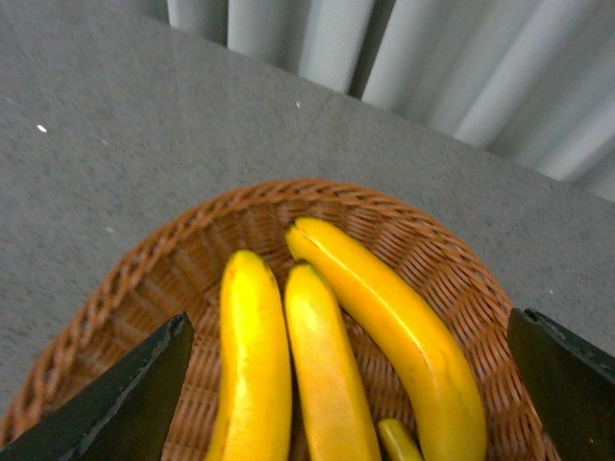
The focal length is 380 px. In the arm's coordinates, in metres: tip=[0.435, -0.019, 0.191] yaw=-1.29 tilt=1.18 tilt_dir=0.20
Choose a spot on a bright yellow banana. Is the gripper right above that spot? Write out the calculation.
Bright yellow banana: at (253, 423)
Where the gripper would land: (276, 421)
Offset right in the picture ≈ -0.011 m
Offset up in the picture ≈ -0.003 m
Picture right, in the arm's axes = (cos(yaw), sin(yaw)) = (cos(-1.29), sin(-1.29)) = (0.277, -0.961)
Picture up, in the arm's axes = (-sin(yaw), cos(yaw)) = (0.961, 0.277)
Move = offset right * picture right + offset up * picture up = -0.011 * (0.277, -0.961) + (-0.003) * (0.961, 0.277) = (-0.006, 0.010) m
Goal = tip + move = (0.435, -0.019) + (-0.006, 0.010) = (0.429, -0.009) m
Distance to move = sqrt((-0.006)^2 + 0.010^2) = 0.012 m
Lined up (within 0.02 m)? 0.012 < 0.02, so yes
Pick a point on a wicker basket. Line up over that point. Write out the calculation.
Wicker basket: at (167, 278)
Where the gripper would land: (276, 421)
Offset right in the picture ≈ -0.070 m
Offset up in the picture ≈ 0.074 m
Picture right, in the arm's axes = (cos(yaw), sin(yaw)) = (cos(-1.29), sin(-1.29)) = (0.277, -0.961)
Picture up, in the arm's axes = (-sin(yaw), cos(yaw)) = (0.961, 0.277)
Move = offset right * picture right + offset up * picture up = -0.070 * (0.277, -0.961) + 0.074 * (0.961, 0.277) = (0.052, 0.088) m
Goal = tip + move = (0.435, -0.019) + (0.052, 0.088) = (0.487, 0.069) m
Distance to move = sqrt(0.052^2 + 0.088^2) = 0.102 m
Lined up to begin with (within 0.02 m)? 0.102 >= 0.02, so no
